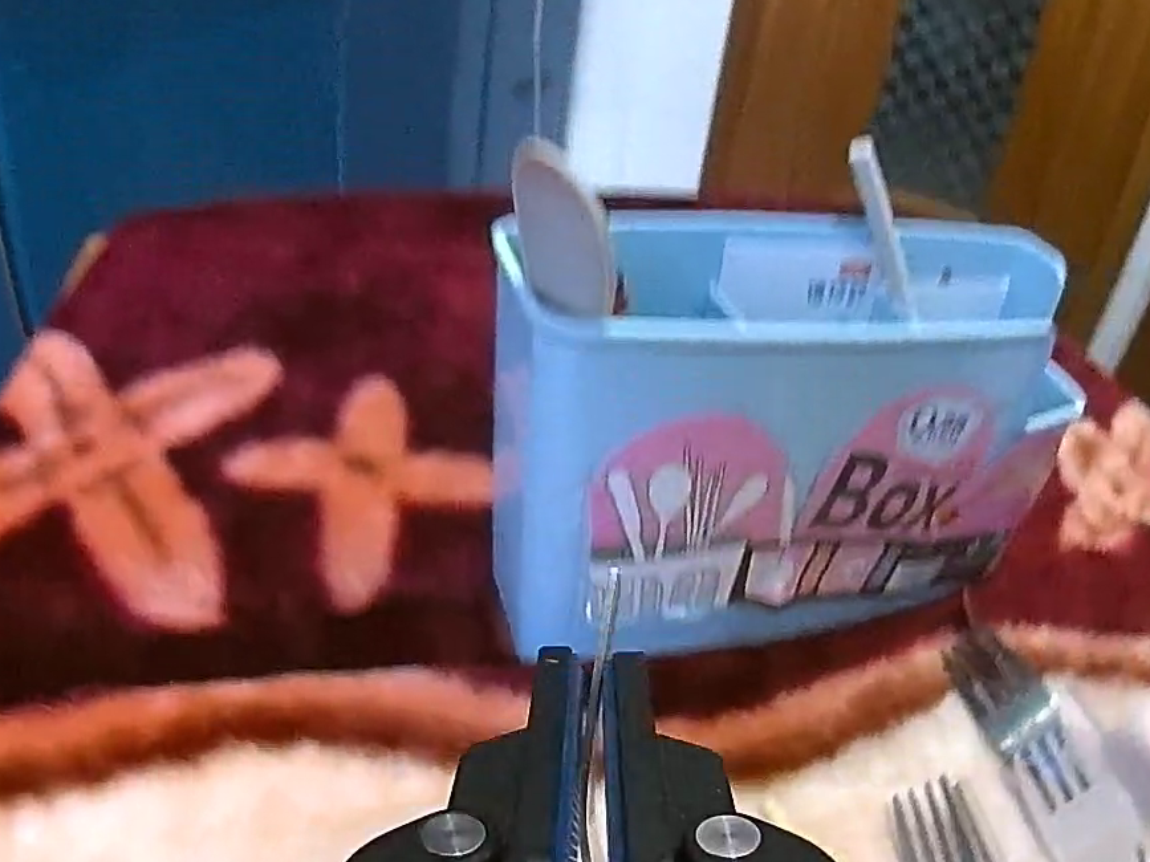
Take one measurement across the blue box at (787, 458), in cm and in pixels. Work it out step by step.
Real size ≈ 12.8 cm
Endpoints: (783, 214), (791, 635)
Apparent size = √((791 − 783)² + (635 − 214)²) = 421 px
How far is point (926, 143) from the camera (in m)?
1.336
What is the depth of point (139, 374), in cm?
30.2
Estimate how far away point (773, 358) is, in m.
0.180
